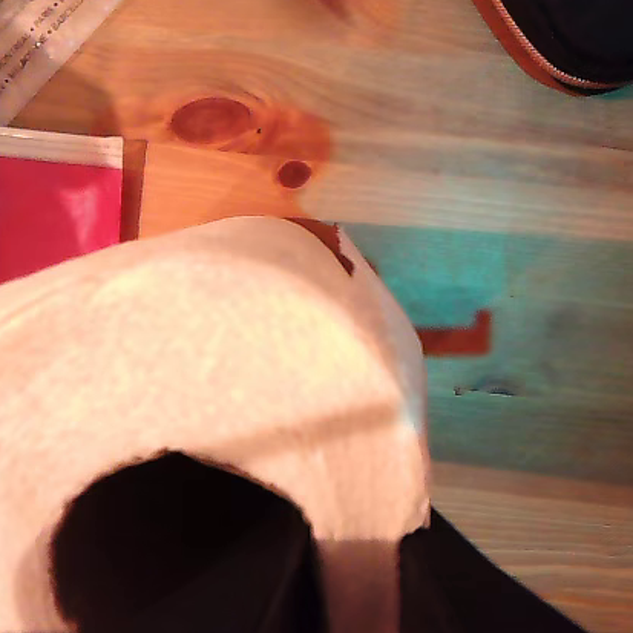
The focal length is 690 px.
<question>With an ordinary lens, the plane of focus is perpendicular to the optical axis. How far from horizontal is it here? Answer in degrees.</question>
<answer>Roughly 8 deg.</answer>
